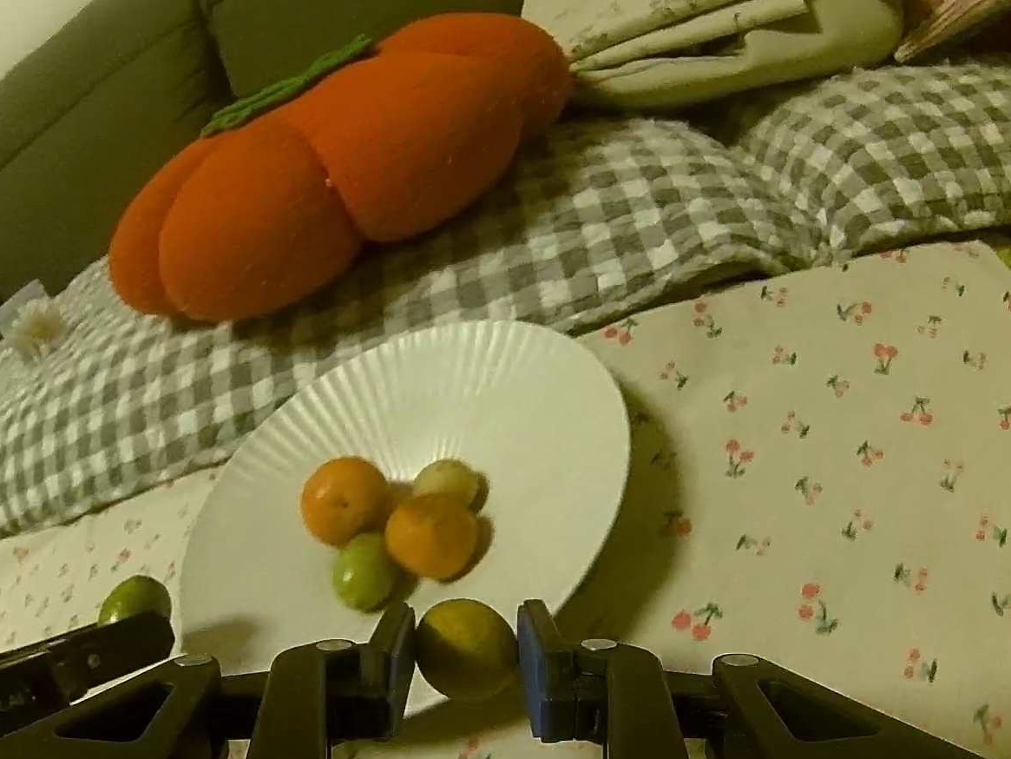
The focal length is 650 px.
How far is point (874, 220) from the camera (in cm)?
27.6
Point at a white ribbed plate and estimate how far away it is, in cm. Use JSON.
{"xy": [514, 399], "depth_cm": 29.6}
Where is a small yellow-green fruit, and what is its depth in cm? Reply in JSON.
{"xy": [133, 596], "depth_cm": 21.8}
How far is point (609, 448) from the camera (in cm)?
23.6
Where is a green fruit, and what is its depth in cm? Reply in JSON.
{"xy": [466, 647], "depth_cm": 12.4}
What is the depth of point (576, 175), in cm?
37.9
